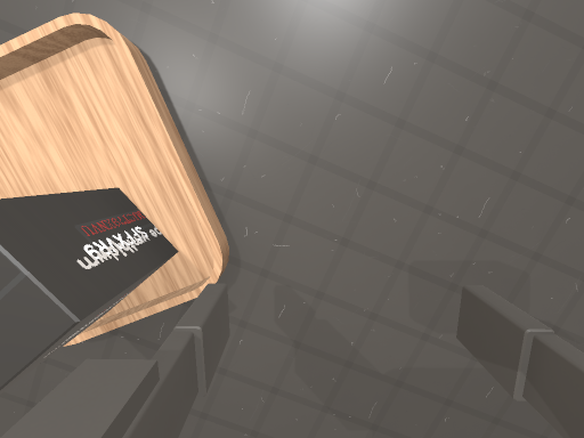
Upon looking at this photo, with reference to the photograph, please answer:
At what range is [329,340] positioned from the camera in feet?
0.613

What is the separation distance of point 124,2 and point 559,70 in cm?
25.0

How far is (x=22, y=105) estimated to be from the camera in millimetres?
157

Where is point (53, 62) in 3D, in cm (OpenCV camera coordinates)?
(-13.5, -8.9, 15.3)

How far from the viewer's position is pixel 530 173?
0.547 ft

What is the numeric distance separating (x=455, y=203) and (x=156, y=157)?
186 mm

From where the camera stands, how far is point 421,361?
0.622 ft

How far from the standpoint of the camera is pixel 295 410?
0.645ft

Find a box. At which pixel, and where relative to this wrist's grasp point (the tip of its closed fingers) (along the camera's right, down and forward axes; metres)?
(67, 269), offset (-0.106, -0.022, -0.019)

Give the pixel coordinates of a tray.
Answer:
(106, 143)

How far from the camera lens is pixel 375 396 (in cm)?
19.5

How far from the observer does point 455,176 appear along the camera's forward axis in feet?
0.548

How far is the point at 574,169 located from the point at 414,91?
11.1 cm

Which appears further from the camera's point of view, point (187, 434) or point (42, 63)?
point (187, 434)

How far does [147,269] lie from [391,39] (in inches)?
7.19

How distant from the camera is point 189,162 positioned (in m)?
0.162

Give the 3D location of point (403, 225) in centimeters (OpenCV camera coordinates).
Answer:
(7.1, 0.4, 17.3)

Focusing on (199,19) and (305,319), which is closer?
(199,19)
